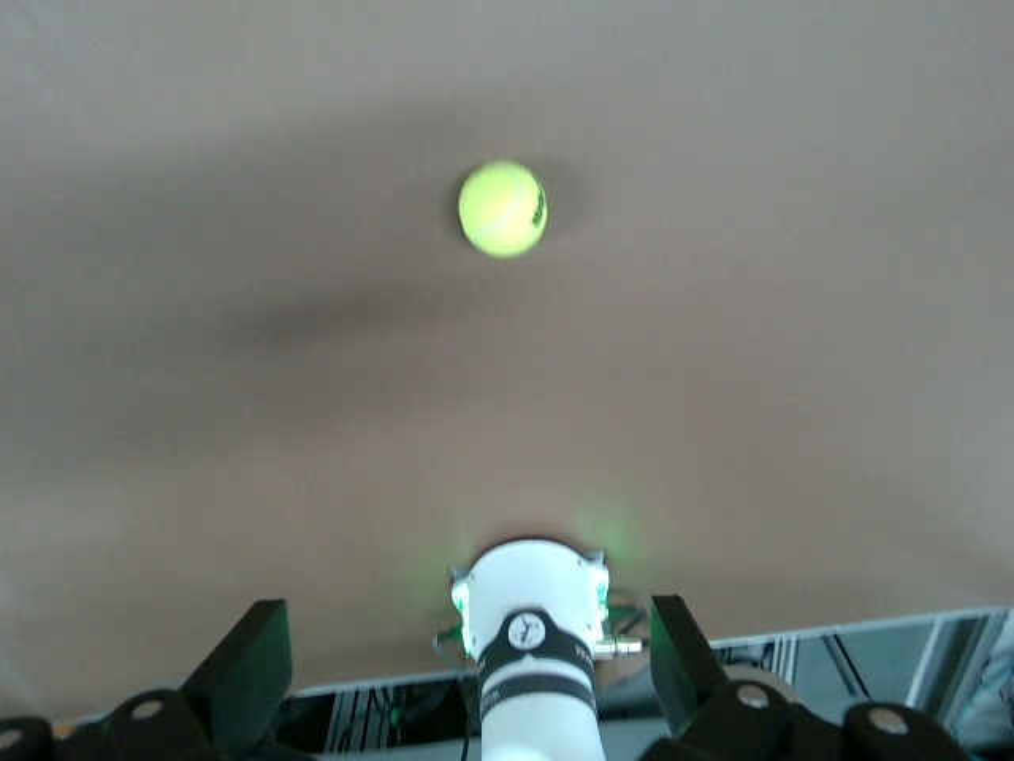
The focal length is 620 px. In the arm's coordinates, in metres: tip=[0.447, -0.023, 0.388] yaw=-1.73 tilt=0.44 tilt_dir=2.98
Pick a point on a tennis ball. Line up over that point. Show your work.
Tennis ball: at (501, 202)
Where the gripper would land: (491, 223)
Gap right in the image ≈ 0.008 m
Gap up in the image ≈ 0.014 m
Image right, in the arm's axes = (cos(yaw), sin(yaw)) = (cos(-1.73), sin(-1.73)) = (-0.159, -0.987)
Image up, in the arm's axes = (-sin(yaw), cos(yaw)) = (0.987, -0.159)
Move = gap right · image right + gap up · image up = 0.008 · (-0.159, -0.987) + 0.014 · (0.987, -0.159) = (0.013, -0.010) m
Goal = tip + move = (0.447, -0.023) + (0.013, -0.010) = (0.460, -0.033) m
Distance to move = √(0.013² + (-0.010)²) = 0.016 m
Lined up before the move (within 0.02 m)? 0.016 < 0.02, so yes
